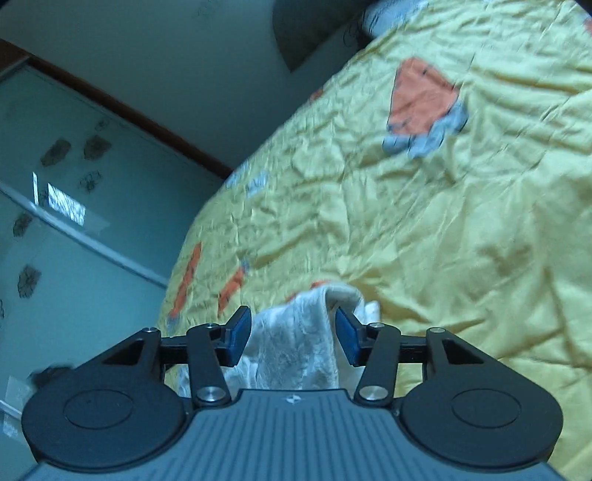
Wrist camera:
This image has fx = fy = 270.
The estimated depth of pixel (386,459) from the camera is 36 mm.
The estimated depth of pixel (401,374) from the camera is 142 mm.
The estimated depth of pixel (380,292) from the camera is 183 mm.
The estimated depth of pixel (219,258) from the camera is 502 mm.
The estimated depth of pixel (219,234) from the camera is 566 mm.
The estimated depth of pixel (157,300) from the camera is 1017 mm.
